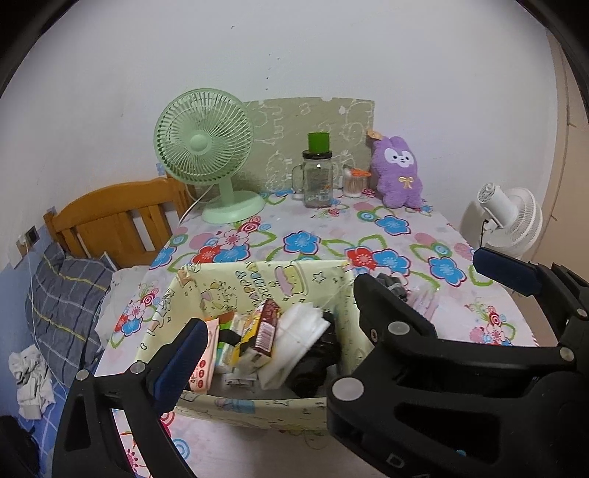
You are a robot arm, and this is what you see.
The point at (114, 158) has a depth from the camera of 0.543 m.
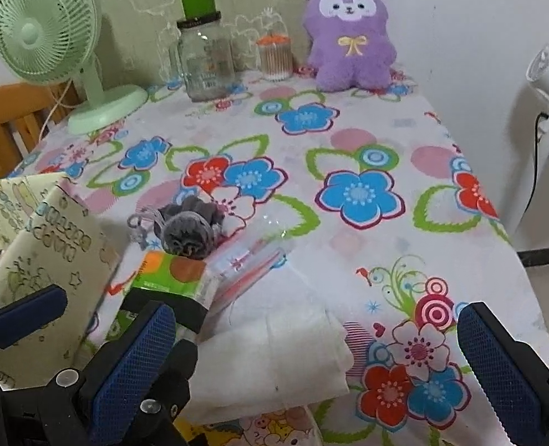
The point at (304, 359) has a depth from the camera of 0.147 m.
